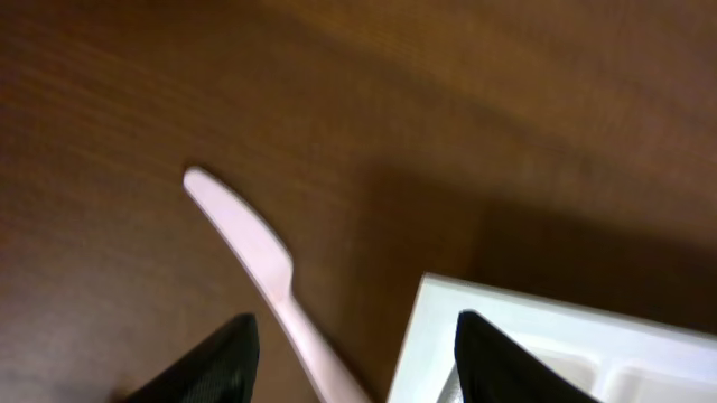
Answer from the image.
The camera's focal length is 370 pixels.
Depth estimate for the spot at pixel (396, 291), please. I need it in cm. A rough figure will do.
About 20 centimeters.
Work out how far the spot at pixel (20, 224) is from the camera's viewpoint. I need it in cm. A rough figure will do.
About 19 centimeters.
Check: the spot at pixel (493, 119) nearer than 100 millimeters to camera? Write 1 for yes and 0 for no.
0
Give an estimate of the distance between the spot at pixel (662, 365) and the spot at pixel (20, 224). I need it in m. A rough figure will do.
About 0.33 meters.
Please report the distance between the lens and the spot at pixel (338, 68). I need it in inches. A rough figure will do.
About 7 inches.
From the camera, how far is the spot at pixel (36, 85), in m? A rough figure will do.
About 0.18 meters.
